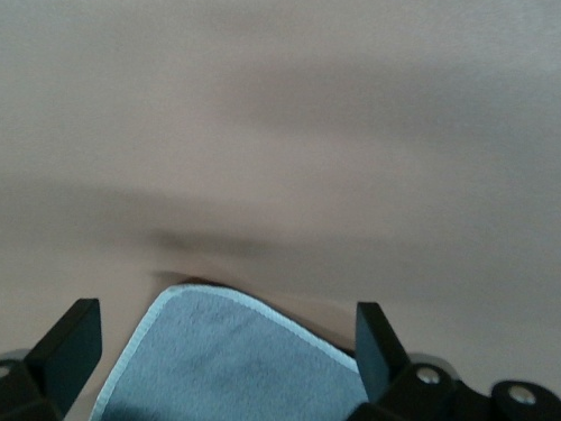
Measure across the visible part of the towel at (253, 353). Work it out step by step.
True size ≈ 12.0 cm
Edges: (122, 353), (342, 353)
Size in pixels = 342 - 122 = 220 px
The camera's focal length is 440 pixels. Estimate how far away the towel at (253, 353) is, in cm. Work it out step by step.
Distance = focal length * true size / size in pixels = 440 * 12.0 / 220 = 24.0 cm
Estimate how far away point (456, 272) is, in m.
0.224
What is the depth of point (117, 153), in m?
0.205
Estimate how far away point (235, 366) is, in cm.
23.9
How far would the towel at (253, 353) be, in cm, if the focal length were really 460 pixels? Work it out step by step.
Distance = focal length * true size / size in pixels = 460 * 12.0 / 220 = 25.1 cm
